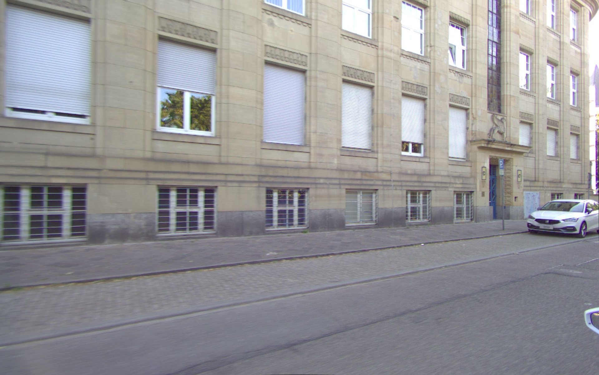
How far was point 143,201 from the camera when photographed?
839cm

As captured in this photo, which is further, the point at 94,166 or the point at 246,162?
the point at 246,162

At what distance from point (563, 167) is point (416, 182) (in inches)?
590

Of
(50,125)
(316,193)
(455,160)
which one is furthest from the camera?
(455,160)

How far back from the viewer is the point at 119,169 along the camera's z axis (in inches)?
320

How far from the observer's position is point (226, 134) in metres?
9.62

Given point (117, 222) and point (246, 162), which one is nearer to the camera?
point (117, 222)

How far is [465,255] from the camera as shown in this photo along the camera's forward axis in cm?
799

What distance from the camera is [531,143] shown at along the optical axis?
755 inches

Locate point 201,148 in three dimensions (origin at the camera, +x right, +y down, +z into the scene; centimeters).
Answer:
(-309, -120, 940)

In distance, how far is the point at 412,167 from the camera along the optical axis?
46.1 ft

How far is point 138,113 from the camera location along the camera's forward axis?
8.42 metres

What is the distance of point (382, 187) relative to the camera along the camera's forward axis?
12.8 metres

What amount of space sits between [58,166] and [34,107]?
5.18ft

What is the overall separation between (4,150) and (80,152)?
1444mm

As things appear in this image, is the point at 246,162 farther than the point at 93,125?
Yes

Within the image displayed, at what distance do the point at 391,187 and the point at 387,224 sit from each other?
1.50 metres

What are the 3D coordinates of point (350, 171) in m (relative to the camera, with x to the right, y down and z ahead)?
(1.93, -0.67, 12.05)

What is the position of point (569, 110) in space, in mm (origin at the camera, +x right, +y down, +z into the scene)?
(19363, -5468, 22186)

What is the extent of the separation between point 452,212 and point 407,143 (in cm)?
428

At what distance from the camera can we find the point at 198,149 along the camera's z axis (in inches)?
369

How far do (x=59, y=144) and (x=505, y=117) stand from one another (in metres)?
20.7

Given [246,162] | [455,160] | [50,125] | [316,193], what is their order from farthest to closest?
[455,160]
[316,193]
[246,162]
[50,125]
